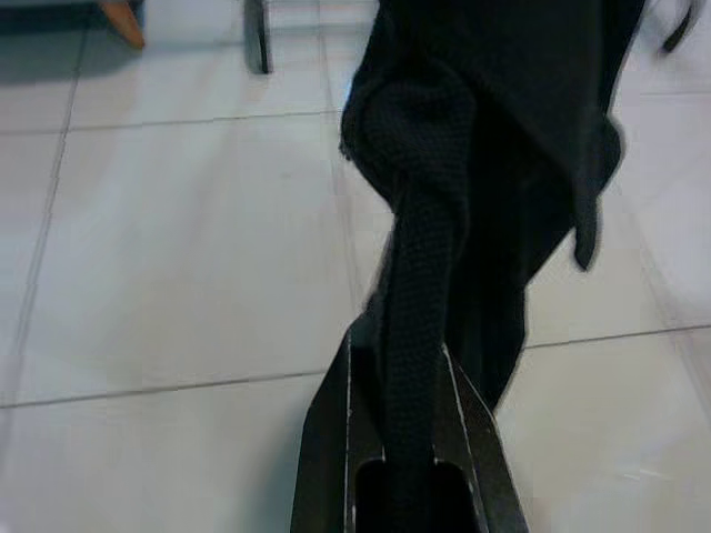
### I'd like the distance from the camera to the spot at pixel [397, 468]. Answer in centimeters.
It's 6.5 centimeters away.

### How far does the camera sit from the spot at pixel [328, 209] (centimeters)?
Depth: 89.4 centimeters.

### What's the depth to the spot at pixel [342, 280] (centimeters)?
82.2 centimeters, roughly.

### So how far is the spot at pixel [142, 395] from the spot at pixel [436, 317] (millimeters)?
Roughly 775 millimeters.

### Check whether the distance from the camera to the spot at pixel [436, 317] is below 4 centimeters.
No

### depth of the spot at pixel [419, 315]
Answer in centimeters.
Roughly 6.7 centimeters from the viewpoint.

